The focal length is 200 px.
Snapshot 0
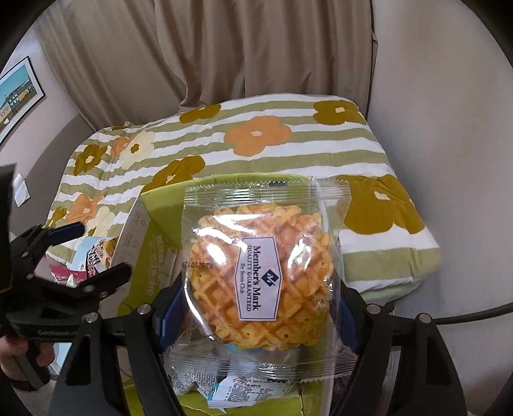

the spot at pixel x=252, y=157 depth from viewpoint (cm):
71.5
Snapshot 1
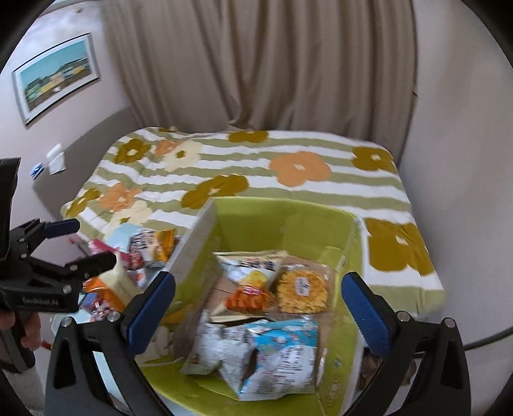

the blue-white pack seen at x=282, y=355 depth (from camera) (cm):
19.6
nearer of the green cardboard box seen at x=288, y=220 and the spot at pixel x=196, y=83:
green cardboard box seen at x=288, y=220
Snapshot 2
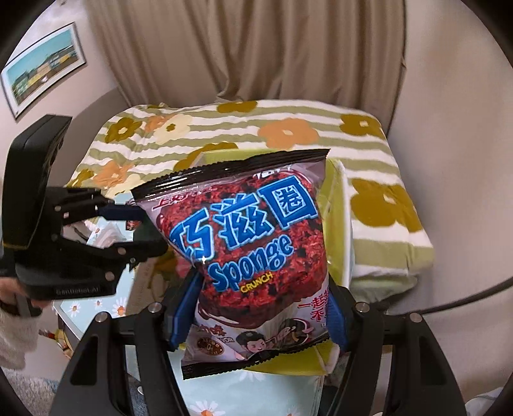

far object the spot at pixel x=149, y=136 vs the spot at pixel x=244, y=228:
spot at pixel x=149, y=136
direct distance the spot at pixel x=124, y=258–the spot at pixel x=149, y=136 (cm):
126.5
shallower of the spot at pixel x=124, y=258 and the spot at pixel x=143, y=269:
spot at pixel x=124, y=258
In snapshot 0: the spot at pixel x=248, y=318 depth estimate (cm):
8.7
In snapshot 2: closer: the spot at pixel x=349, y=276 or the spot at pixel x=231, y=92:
spot at pixel x=349, y=276
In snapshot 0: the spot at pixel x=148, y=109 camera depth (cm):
118.7
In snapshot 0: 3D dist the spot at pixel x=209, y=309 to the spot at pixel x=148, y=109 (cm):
163.6
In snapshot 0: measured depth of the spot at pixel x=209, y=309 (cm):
9.2
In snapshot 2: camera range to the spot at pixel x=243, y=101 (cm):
109.5
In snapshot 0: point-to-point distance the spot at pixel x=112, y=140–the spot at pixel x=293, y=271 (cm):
153.1
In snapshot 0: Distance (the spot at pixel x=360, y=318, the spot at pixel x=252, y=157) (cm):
70.1
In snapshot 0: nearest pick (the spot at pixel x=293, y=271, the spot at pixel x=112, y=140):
spot at pixel x=293, y=271
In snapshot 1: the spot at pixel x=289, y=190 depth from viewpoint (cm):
79.7
